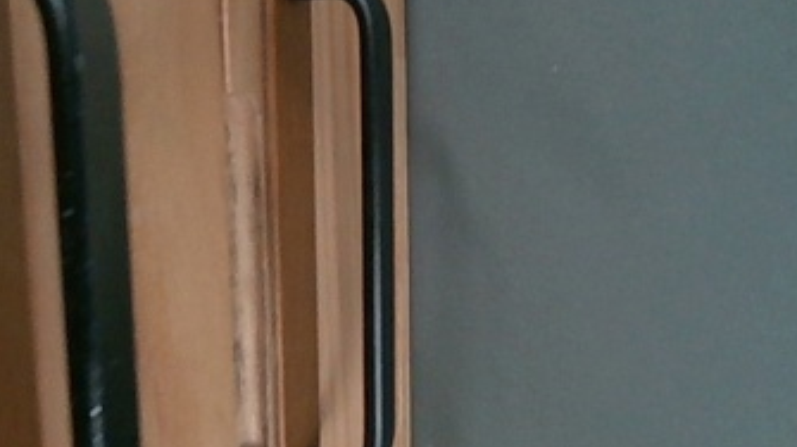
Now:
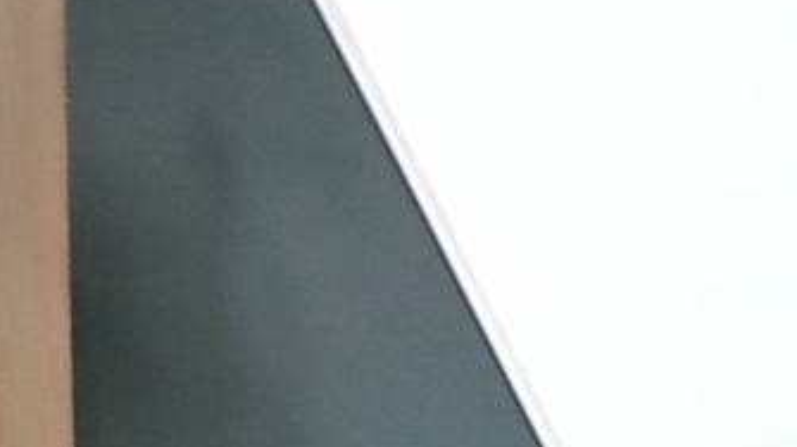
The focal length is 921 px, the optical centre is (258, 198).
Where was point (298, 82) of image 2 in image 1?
out of view
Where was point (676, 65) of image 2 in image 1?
out of view
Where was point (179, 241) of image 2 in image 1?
[583, 157]
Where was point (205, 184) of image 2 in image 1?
[615, 96]
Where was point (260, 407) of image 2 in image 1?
[672, 331]
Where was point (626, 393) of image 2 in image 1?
out of view
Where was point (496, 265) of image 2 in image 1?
out of view
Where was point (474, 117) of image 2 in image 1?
out of view
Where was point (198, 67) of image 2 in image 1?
out of view
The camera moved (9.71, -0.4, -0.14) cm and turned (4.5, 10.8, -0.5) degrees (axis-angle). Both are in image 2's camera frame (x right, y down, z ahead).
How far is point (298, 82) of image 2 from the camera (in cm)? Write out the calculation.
Same point in image 1: out of view, so can't triangulate
Depth by eye ≈ 38.8 cm
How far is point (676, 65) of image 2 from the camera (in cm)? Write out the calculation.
Same point in image 1: out of view, so can't triangulate
Depth by eye ≈ 34.5 cm
